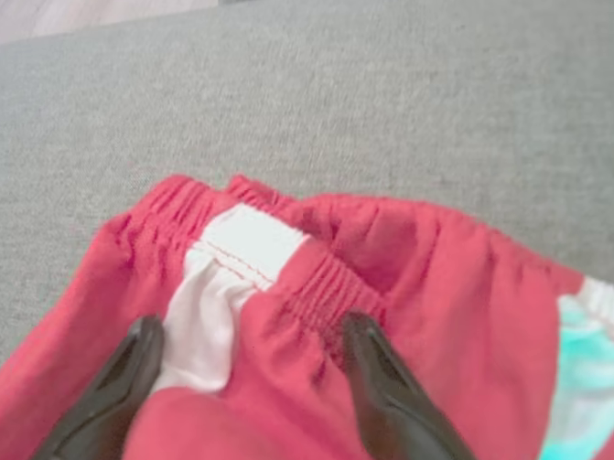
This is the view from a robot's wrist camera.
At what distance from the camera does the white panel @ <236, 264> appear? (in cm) 11.0 centimeters.
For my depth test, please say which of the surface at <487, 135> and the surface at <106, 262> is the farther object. The surface at <487, 135>.
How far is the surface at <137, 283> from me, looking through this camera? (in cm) 11.7 centimeters.
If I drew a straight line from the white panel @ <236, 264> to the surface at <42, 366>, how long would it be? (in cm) 5.3 centimeters.
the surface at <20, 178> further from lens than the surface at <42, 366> Yes.
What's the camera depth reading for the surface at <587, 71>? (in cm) 16.7 centimeters.
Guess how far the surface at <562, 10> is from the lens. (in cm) 19.1 centimeters.
